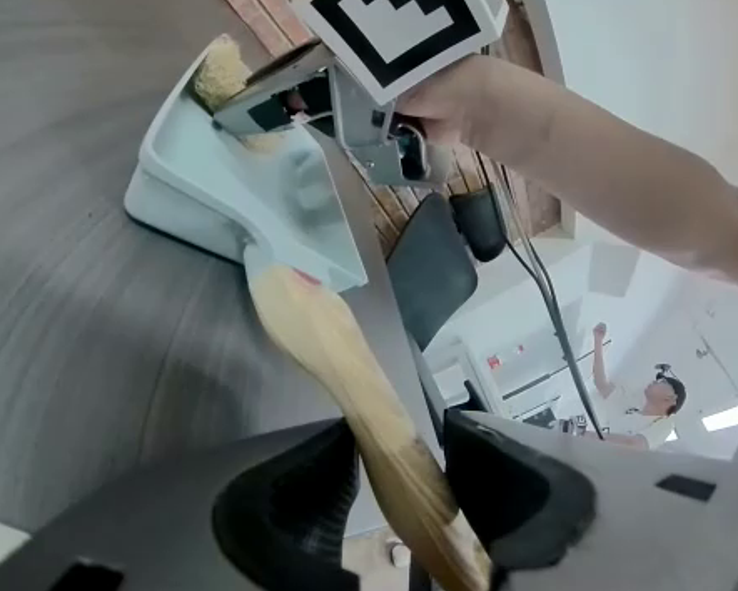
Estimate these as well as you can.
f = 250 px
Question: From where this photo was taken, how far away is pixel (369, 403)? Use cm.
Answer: Maybe 8.3 centimetres.

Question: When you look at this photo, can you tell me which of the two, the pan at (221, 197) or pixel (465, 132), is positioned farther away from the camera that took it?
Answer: Pixel (465, 132) is more distant.

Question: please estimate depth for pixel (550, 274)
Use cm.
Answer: Estimated at 92.1 centimetres.

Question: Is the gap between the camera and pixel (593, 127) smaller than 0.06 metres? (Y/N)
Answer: N

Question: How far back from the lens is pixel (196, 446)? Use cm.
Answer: It's about 6.9 centimetres away.

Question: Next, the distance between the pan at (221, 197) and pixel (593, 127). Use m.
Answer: Around 0.201 metres.

